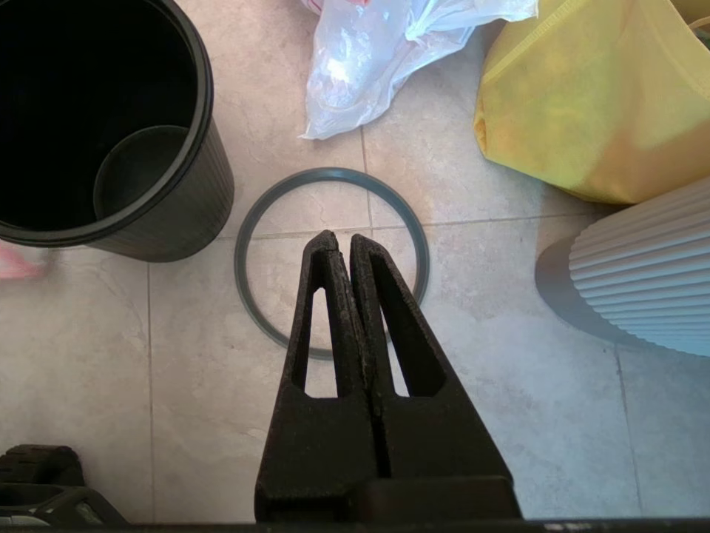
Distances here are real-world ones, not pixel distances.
Pixel (640, 450) lies at a distance from pixel (623, 226) of about 33.0 centimetres.
Going straight from pixel (612, 374) to pixel (614, 504) covers 16.0 centimetres.
The real-world distance between pixel (689, 174) and pixel (215, 210) is approximately 47.8 centimetres.
Measured from the camera, the farther of pixel (614, 504) and pixel (689, 174) is pixel (614, 504).
